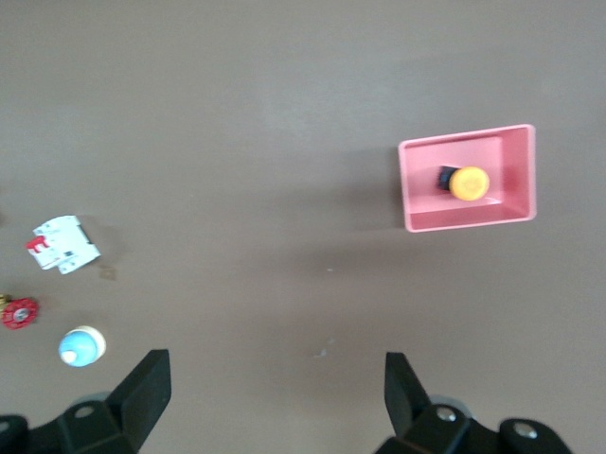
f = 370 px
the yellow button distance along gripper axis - 10 inches
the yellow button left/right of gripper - right
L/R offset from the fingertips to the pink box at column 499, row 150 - right by 10 inches
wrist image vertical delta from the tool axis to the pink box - up by 5 inches
